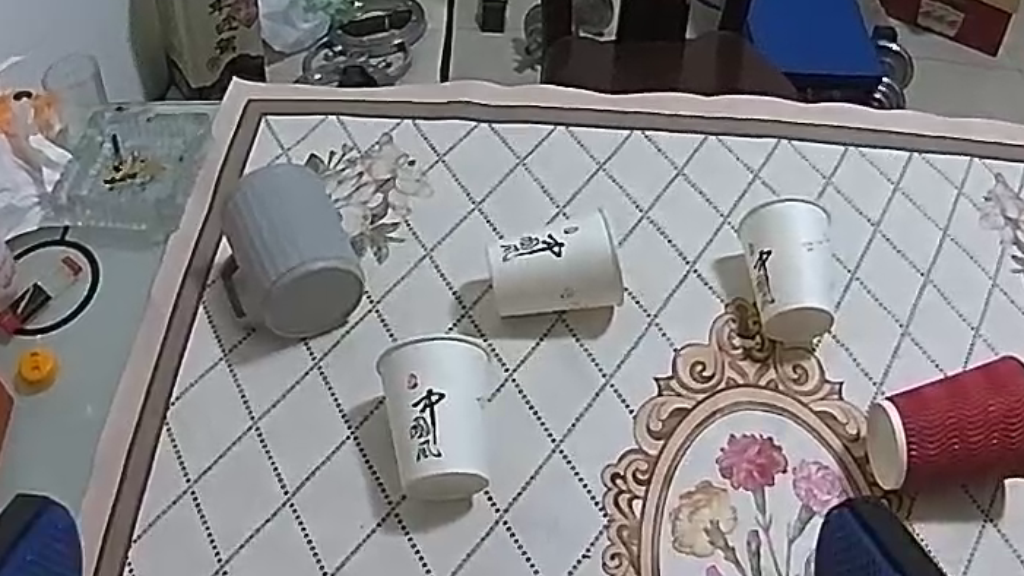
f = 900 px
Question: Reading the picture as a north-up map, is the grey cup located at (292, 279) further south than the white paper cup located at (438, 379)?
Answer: No

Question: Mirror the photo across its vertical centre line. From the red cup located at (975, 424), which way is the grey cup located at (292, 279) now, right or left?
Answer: Right

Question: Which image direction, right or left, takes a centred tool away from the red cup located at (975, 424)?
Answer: Left

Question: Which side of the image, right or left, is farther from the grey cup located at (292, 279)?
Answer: Right

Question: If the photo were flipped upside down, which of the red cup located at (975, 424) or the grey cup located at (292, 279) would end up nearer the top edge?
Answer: The red cup

